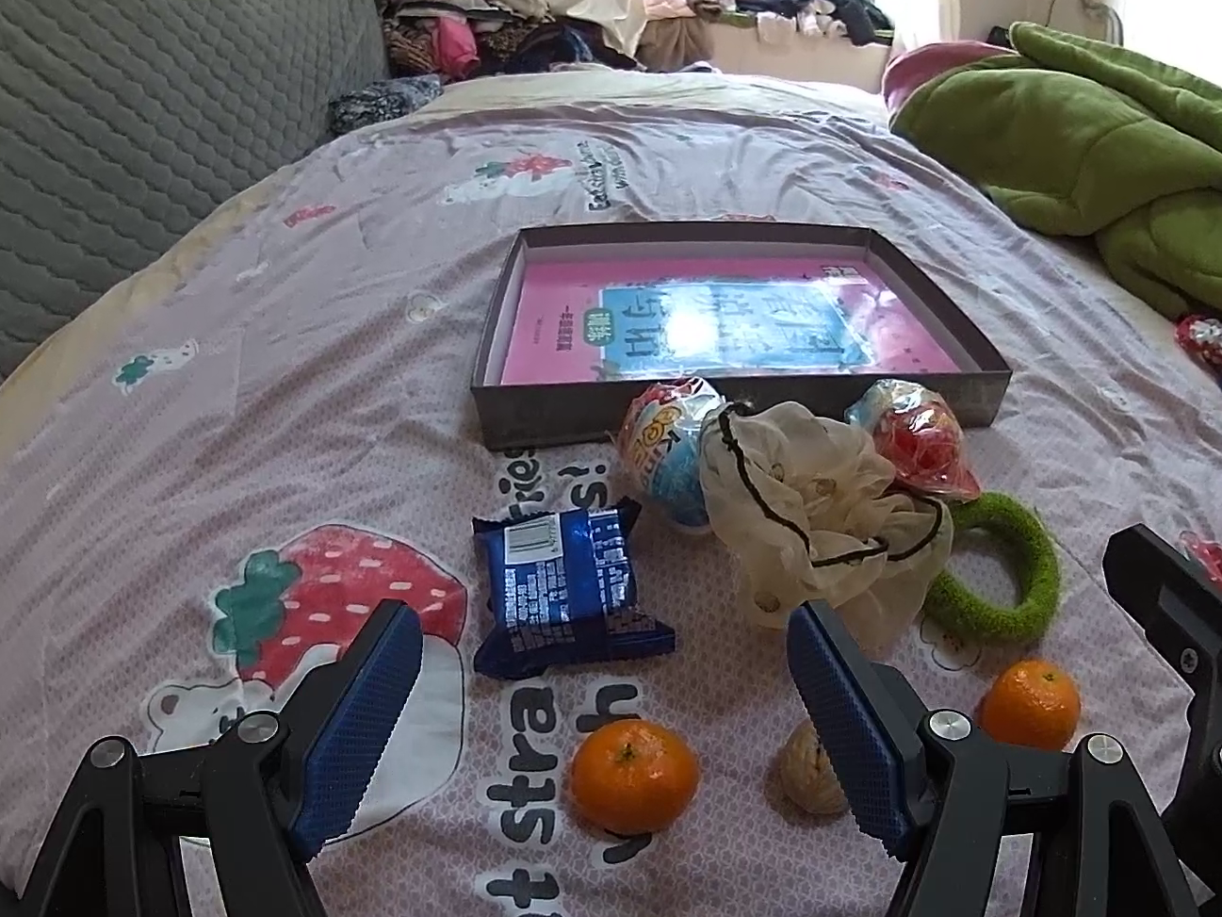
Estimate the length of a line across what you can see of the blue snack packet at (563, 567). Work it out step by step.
Actual size ≈ 5.6 cm
Edge pixels: (556, 513), (576, 663)
Size in the image = √((576 − 556)² + (663 − 513)²) = 151 px
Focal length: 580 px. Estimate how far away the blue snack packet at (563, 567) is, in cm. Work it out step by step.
Distance from the camera = focal length × actual size ÷ size in the image = 580 × 5.6 ÷ 151 = 21.5 cm
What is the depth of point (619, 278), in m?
0.42
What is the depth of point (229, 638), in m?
0.20
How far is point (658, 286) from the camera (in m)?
0.41
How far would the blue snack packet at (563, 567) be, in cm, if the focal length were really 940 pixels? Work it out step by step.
Distance from the camera = focal length × actual size ÷ size in the image = 940 × 5.6 ÷ 151 = 34.9 cm
